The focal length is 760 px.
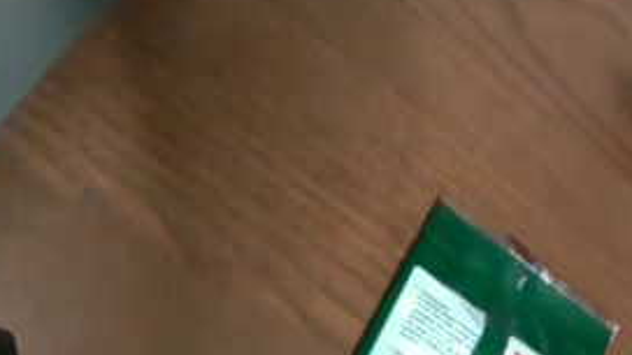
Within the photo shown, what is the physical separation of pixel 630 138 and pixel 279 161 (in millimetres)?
252

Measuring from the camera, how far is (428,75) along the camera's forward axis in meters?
0.445

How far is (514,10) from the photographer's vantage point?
18.75 inches

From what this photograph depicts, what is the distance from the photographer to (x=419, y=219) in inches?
16.96

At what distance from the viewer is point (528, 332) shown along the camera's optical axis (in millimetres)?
440

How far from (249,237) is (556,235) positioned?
19.7cm

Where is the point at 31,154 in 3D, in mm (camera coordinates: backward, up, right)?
(-357, 11, -132)

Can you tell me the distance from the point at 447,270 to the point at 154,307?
6.36 inches

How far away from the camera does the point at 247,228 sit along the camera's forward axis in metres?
0.393

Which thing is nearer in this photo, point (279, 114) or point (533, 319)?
point (279, 114)

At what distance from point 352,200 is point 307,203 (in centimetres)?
2.6

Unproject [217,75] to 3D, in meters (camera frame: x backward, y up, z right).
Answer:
(-0.396, 0.054, -0.051)

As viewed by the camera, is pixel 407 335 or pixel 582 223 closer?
pixel 407 335

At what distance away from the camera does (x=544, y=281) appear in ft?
1.489

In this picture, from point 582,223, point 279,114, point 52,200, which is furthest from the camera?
point 582,223

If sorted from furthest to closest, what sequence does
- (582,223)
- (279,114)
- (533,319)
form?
(582,223)
(533,319)
(279,114)

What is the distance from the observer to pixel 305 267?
0.402 metres

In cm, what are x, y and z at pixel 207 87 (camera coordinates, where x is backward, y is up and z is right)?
(-39.3, 4.8, -5.6)

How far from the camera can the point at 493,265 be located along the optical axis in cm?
44.1

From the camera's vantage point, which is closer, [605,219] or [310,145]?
[310,145]

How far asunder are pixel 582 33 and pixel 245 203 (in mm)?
263

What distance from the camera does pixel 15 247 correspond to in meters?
0.351

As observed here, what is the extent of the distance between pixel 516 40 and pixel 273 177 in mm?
190
